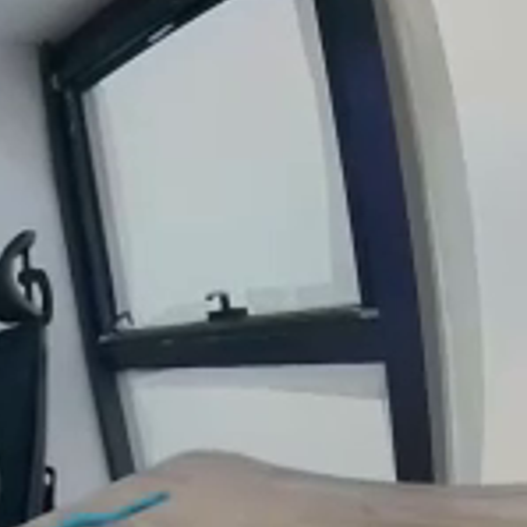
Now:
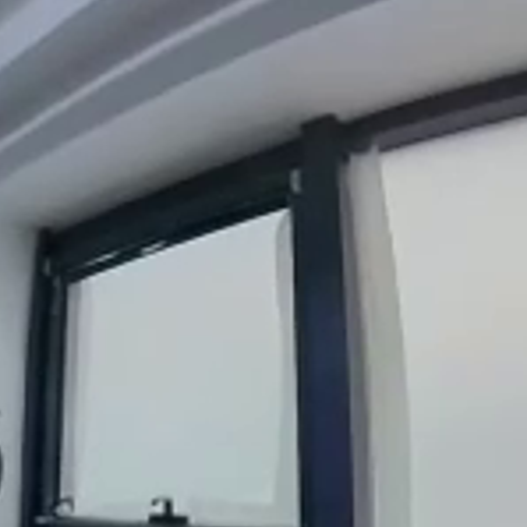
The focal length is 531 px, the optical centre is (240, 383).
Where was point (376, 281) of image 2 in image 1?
[412, 25]
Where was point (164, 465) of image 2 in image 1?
[214, 258]
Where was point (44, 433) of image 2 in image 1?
[89, 254]
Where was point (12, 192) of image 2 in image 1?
[0, 11]
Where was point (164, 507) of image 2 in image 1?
[221, 302]
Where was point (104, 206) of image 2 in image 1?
[101, 2]
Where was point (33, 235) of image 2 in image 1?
[34, 51]
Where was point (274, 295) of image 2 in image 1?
[301, 57]
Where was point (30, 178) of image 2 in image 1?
out of view
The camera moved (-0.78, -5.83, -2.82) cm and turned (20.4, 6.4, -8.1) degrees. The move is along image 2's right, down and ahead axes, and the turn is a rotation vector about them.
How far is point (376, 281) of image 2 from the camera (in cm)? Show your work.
Match in image 1: (412, 25)
Lens distortion: too large to triangulate
Depth ≈ 102.5 cm
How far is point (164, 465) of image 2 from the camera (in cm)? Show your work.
Match in image 1: (214, 258)
Lens distortion: small
Corrected for the turn = (214, 258) rotated by (-20.4, -6.4, 8.1) degrees = (159, 442)
Disparity in y = 442 - 465 = -23 px
Pixels from centre = 442 - 383 = 59 px
Depth = (focal length × move down - pixels from centre × move ahead) / disparity = (531 × (-5.83) - 59 × (-2.82)) / (-23) = (-3095.73 - (-166.38)) / (-23) = -2929.35 / (-23) = 127.4 cm
